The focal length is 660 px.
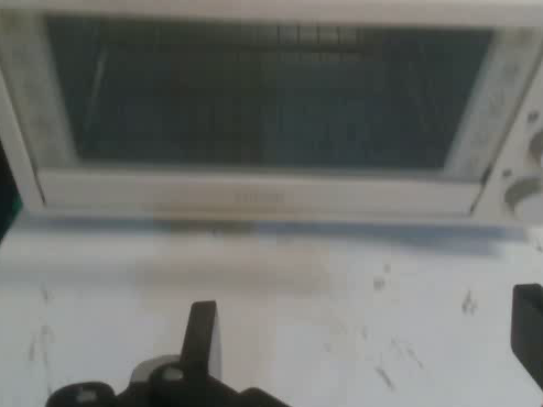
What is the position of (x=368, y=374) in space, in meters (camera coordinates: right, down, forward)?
(0.077, 0.138, 0.540)

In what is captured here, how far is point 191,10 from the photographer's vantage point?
1.295ft

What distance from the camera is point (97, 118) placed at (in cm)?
54.5

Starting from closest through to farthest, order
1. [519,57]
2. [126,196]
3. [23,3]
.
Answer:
[23,3], [519,57], [126,196]

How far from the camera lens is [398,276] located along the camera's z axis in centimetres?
61.6

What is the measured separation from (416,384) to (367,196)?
0.543 ft

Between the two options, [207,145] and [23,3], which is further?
[207,145]

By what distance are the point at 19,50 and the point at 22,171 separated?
0.14 meters

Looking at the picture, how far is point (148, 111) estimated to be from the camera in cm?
54.4

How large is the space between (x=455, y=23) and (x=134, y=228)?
36.1 centimetres

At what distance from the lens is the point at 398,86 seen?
52.8cm

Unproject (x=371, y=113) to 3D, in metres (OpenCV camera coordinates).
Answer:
(0.082, -0.074, 0.550)

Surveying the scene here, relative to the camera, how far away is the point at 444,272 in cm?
62.3

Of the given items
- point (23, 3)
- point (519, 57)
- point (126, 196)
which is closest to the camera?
point (23, 3)

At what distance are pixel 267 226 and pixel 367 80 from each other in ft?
0.62

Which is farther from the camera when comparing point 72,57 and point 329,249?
point 329,249

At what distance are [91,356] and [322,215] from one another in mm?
237

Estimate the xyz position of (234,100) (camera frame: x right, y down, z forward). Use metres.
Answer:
(-0.031, -0.084, 0.542)

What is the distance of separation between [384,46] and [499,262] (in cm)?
25.3

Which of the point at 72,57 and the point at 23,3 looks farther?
the point at 72,57

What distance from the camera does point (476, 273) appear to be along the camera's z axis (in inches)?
24.58

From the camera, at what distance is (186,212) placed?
2.011ft

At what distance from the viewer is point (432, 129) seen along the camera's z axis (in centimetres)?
55.5
